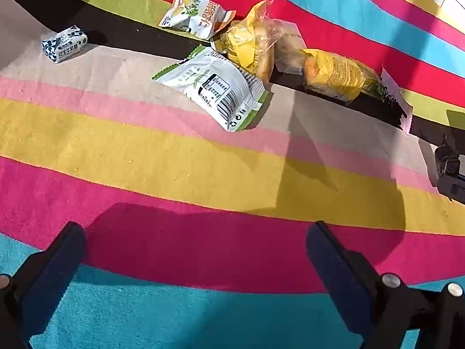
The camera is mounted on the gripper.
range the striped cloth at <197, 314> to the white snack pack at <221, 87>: 13.4 cm
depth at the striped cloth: 10.3 cm
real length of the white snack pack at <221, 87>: 6.7 cm
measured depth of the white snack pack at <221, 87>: 17.1 cm
